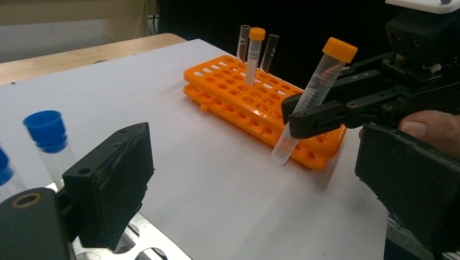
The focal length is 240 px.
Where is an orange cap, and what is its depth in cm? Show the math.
Location: (337, 49)
Opposite edges: (325, 43), (353, 56)
Span in pixels = sqrt((353 - 325)^2 + (56 - 43)^2) = 31 px
Physical span ≈ 2.0 cm
Distance from the camera = focal length * physical span / span in pixels = 240 * 2.0 / 31 = 15.5 cm
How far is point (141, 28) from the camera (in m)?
1.699
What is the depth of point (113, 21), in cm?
181.9
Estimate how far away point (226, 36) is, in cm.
128.5
